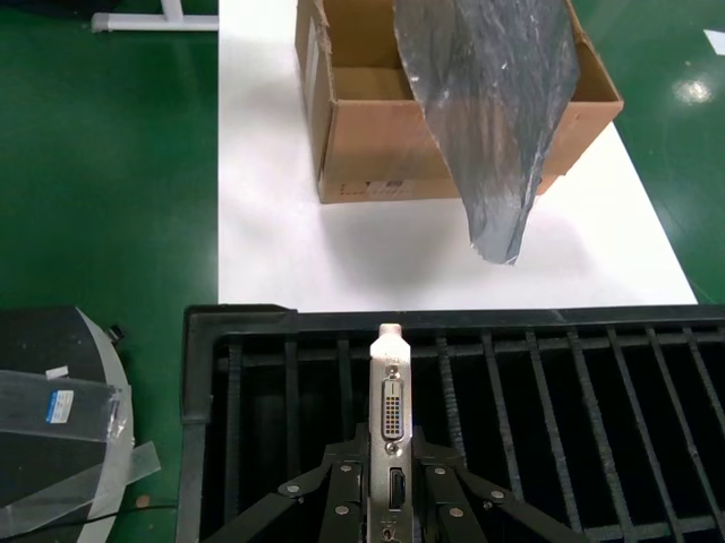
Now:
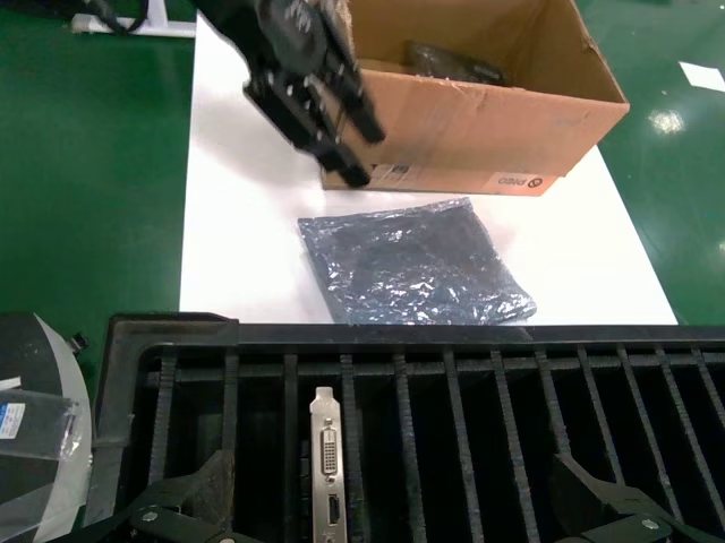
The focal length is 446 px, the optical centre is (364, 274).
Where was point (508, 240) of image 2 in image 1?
[534, 225]
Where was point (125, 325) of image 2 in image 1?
[198, 316]
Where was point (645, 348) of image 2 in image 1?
[672, 327]
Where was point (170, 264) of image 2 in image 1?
[198, 255]
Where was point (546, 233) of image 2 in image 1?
[571, 217]
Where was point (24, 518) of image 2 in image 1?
[79, 496]
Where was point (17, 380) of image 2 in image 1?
[65, 369]
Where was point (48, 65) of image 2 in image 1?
[70, 64]
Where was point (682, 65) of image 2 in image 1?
[707, 33]
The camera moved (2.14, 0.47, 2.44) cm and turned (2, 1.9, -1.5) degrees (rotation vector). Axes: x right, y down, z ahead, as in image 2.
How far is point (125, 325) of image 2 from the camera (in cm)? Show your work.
Same point in image 1: (198, 316)
Lens distortion: small
Without the rotation = (198, 316) rotated by (-2, -1.9, 1.5) degrees = (179, 328)
Disparity in x = 179 - 125 = 54 px
Pixels from centre = 179 - 364 = -185 px
Depth = (focal length * move right - pixels from centre * move ahead) / disparity = (446 * 2.14 - (-185) * 2.44) / 54 = (954.44 - (-451.4)) / 54 = 1405.84 / 54 = 26.0 cm
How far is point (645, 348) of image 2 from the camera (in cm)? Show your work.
Same point in image 1: (672, 327)
Lens distortion: small
Without the rotation = (672, 327) rotated by (-2, -1.9, 1.5) degrees = (650, 349)
Disparity in x = 650 - 645 = 5 px, too small to triangulate
Depth by eye ≈ 37.2 cm
